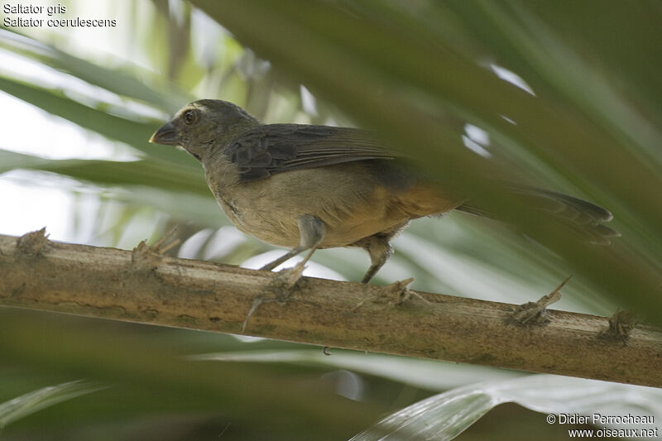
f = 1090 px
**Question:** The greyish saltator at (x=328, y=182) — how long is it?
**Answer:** Roughly 205 mm.

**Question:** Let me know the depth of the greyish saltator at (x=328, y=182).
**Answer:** Maybe 470 mm.

